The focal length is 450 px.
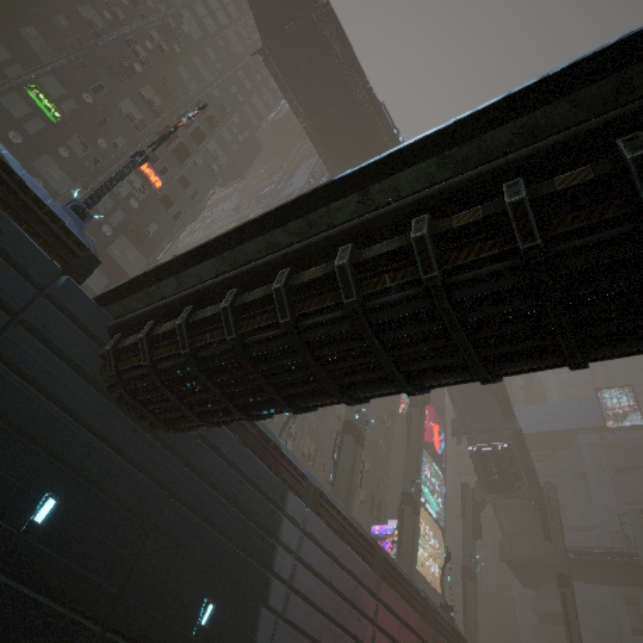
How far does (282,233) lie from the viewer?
9.00 m

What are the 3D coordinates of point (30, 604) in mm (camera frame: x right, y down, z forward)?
(-5855, 5669, 8643)

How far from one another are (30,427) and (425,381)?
8.40 metres

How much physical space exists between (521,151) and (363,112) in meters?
28.4

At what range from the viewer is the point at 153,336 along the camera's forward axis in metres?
10.0

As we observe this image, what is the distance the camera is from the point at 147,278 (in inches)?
422

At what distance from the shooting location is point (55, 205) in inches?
473

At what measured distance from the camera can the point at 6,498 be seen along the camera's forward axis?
8855 millimetres

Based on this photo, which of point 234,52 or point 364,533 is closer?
point 364,533

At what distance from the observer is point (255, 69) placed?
43.4 m

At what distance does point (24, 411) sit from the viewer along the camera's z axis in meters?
9.33

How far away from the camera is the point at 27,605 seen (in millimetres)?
8593

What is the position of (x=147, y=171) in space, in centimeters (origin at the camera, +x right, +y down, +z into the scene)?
(-1116, -963, 2743)

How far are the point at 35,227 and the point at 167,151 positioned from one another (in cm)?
2106

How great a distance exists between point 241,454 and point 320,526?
506 cm

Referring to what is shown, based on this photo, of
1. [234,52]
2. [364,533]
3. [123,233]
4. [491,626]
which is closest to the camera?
[364,533]

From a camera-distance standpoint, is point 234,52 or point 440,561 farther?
point 440,561

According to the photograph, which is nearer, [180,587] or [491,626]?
[180,587]

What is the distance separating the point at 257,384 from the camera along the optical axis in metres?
9.37

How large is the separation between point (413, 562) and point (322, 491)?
59.0 feet

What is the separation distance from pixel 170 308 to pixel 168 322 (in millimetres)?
414

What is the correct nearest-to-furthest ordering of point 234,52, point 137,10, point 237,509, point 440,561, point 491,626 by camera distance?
point 237,509 < point 137,10 < point 234,52 < point 440,561 < point 491,626

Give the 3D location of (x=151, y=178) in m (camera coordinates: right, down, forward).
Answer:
(-10.94, -9.22, 27.61)
